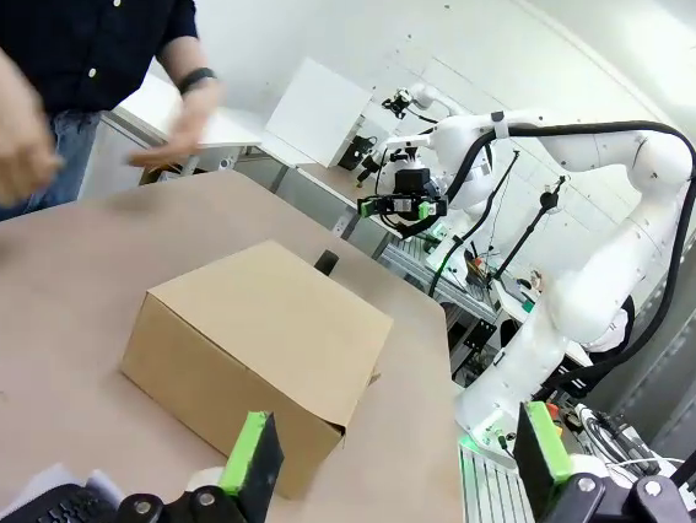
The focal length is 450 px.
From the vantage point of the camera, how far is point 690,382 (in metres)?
2.36

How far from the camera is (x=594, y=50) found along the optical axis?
270.1 cm

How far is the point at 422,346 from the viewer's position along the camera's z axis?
737 mm

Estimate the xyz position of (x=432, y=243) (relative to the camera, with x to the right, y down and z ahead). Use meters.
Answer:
(0.416, -0.089, 2.157)

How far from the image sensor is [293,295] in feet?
1.46

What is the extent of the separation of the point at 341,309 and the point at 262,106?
3.06 metres

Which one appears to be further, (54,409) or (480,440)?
(480,440)

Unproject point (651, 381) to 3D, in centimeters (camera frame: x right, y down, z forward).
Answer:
(233.6, 90.7, 277.9)

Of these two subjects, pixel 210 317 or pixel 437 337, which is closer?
pixel 210 317

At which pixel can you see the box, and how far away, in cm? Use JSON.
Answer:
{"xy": [260, 334], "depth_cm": 35.5}

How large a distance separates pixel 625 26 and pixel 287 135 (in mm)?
2198

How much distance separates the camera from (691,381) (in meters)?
2.35

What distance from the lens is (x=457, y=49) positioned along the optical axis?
2923 mm

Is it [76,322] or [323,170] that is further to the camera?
[323,170]

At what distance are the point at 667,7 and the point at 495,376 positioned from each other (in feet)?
7.52

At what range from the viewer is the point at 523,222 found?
3.18 m

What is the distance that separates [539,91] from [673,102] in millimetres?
1048

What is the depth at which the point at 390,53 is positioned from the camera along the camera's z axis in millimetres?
2994
